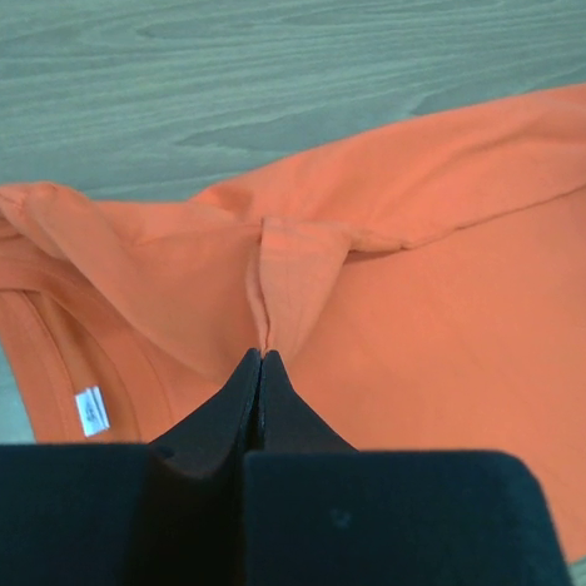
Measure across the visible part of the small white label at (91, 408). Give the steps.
Physical size ≈ 2.6 cm
Endpoints: (86, 390), (98, 432)
Size in pixels = √((98 - 86)² + (432 - 390)²) = 44 px
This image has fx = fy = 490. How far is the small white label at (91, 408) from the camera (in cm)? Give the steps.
Depth = focal length · physical size / size in pixels = 490 · 2.6 / 44 = 29.0 cm
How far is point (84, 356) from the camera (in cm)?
29.9
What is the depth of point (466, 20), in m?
0.427
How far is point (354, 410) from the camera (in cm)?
32.7
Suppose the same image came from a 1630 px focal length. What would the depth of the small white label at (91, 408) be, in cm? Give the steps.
Depth = focal length · physical size / size in pixels = 1630 · 2.6 / 44 = 96.3 cm
